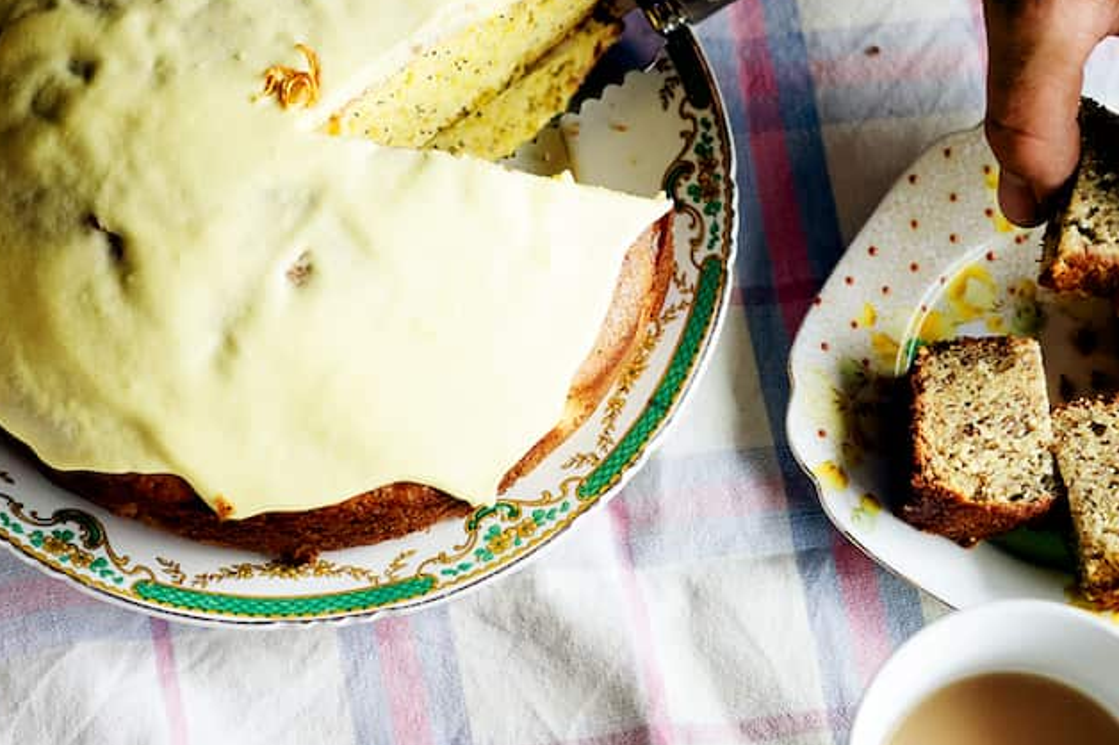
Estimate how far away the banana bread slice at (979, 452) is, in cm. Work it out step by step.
Edges: (979, 337), (979, 542)
True span ~ 5.7 cm
Span in the image = 542 - 337 = 205 px
Focal length ~ 1990 px
Distance from the camera = focal length * true span / span in the image = 1990 * 5.7 / 205 = 55.3 cm
